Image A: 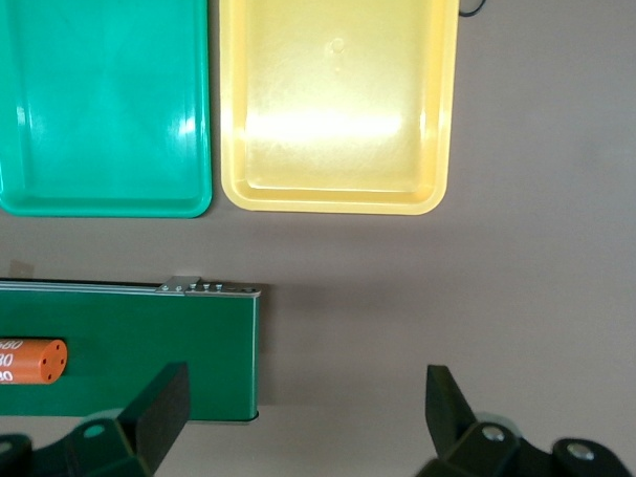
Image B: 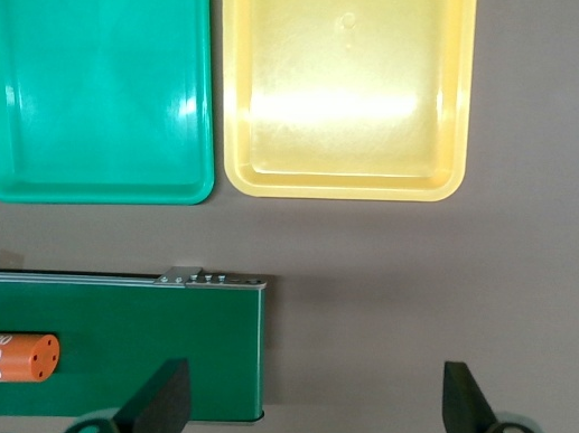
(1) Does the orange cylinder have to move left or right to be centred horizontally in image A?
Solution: Right
